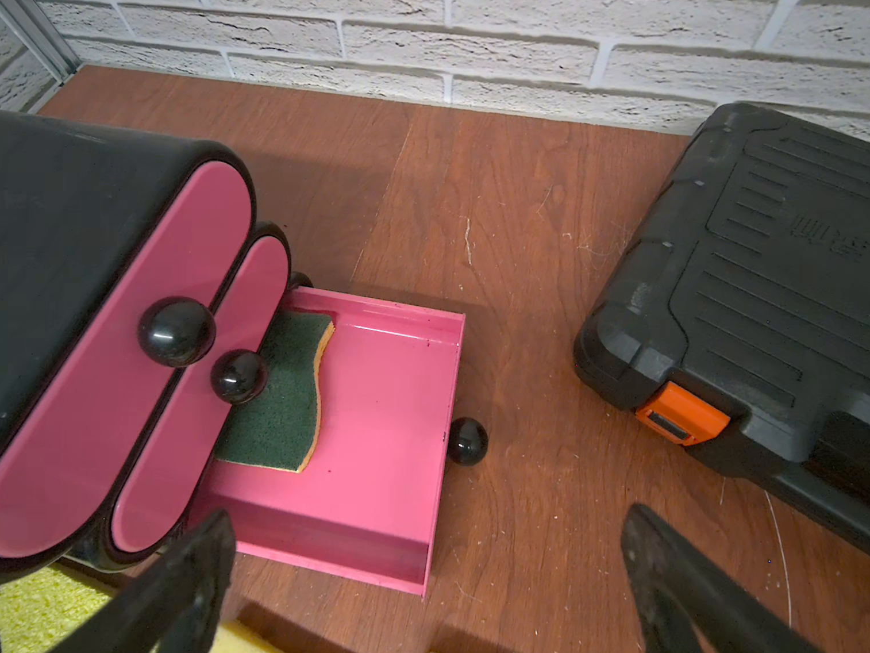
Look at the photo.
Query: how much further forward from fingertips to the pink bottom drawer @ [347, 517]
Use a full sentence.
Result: The gripper's remaining advance to be level with the pink bottom drawer is 11.9 centimeters.
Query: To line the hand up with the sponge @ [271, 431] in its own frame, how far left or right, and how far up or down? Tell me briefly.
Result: You'd move 11.4 centimeters left and 10.6 centimeters down.
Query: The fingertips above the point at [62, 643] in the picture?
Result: Yes.
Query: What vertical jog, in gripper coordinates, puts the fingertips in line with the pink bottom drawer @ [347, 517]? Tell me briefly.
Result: It's 15.5 centimeters down.
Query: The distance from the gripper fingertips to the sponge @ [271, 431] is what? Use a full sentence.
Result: From the fingertips, the distance to the sponge @ [271, 431] comes to 21.3 centimeters.
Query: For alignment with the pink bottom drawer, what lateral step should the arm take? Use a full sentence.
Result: In the left-right direction, the pink bottom drawer is displaced from the claw by 5.9 centimeters left.
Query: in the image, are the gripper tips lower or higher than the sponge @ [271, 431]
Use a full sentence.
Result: In the image, the gripper tips appear lower than the sponge @ [271, 431].
